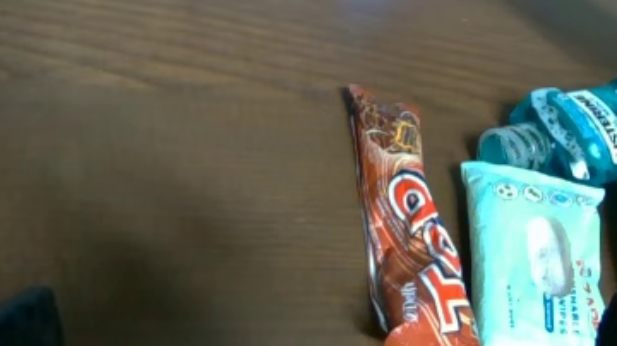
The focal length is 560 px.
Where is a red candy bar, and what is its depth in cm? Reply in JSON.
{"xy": [415, 269], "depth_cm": 26.8}
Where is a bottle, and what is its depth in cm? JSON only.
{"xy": [559, 139], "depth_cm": 34.3}
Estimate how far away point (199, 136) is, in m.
0.308
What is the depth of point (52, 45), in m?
0.314
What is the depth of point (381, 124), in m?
0.332
